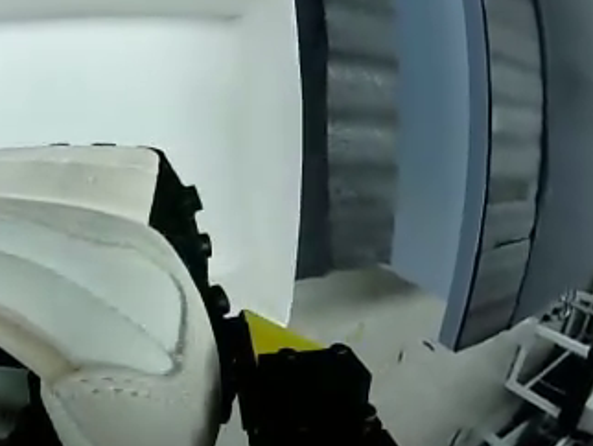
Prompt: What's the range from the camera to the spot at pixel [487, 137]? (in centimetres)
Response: Approx. 66 cm

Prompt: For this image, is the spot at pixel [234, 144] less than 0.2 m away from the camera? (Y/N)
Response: N

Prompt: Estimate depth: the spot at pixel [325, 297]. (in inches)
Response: Approx. 60 in

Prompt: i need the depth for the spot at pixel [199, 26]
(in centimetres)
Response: Approx. 38 cm

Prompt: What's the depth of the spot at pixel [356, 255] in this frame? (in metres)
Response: Approx. 0.55 m

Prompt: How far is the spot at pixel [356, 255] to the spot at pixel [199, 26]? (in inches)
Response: Approx. 14 in

